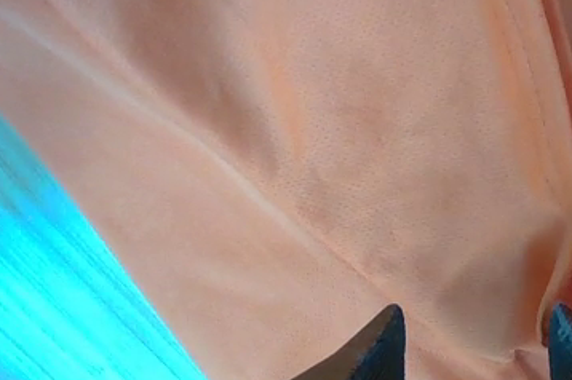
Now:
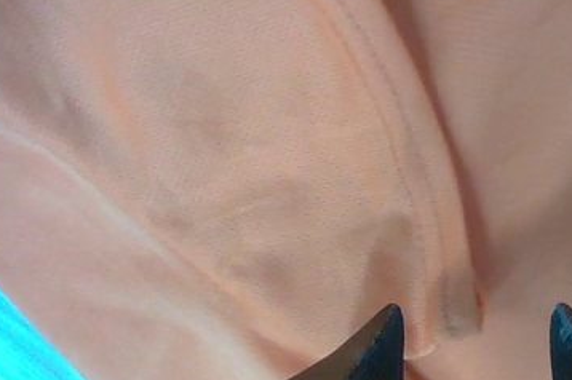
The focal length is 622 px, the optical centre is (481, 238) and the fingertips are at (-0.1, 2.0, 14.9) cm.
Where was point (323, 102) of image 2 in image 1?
[484, 93]
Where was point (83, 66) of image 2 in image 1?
[248, 56]
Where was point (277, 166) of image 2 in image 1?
[432, 158]
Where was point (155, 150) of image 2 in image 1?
[312, 139]
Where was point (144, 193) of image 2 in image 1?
[296, 182]
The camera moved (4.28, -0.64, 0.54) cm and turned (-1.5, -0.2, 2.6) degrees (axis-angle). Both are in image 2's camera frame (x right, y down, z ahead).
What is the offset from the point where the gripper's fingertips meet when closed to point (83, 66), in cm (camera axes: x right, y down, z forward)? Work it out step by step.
In image 1: (248, 56)
Lens distortion: small
Corrected for the turn = (248, 56) rotated by (1.5, 0.2, -2.6) degrees = (240, 49)
Disparity in x = 240 - 83 = 157 px
Pixels from centre = 240 - 481 = -241 px
Depth = (focal length · move right - pixels from centre · move ahead) / disparity = (622 · 4.28 - (-241) · 0.54) / 157 = (2662.16 - (-130.14)) / 157 = 2792.3 / 157 = 17.8 cm
Right of the camera ≈ -11.6 cm
Down from the camera ≈ -5.0 cm
From the fingertips = (right, down, depth) - fingertips = (-11.6, -5.0, 17.8) - (-0.1, 2.0, 14.9) = (-11.5, -7.0, 2.9) cm
Between the fingers? no
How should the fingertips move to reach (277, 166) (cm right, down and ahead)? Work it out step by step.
In image 1: (432, 158)
Lens distortion: small
Corrected for the turn = (432, 158) rotated by (1.5, 0.2, -2.6) degrees = (430, 144)
Disparity in x = 430 - 277 = 153 px
Pixels from centre = 430 - 481 = -51 px
Depth = (focal length · move right - pixels from centre · move ahead) / disparity = (622 · 4.28 - (-51) · 0.54) / 153 = (2662.16 - (-27.54)) / 153 = 2689.7 / 153 = 17.6 cm
Right of the camera = (x - centre x) · depth / focal length = (277 - 481) · 17.6 / 622 = -5.8 cm
Down from the camera = (y - centre y) · depth / focal length = (166 - 238) · 17.6 / 622 = -2.0 cm
From the fingertips = (right, down, depth) - fingertips = (-5.8, -2.0, 17.6) - (-0.1, 2.0, 14.9) = (-5.7, -4.0, 2.7) cm
Between the fingers? no
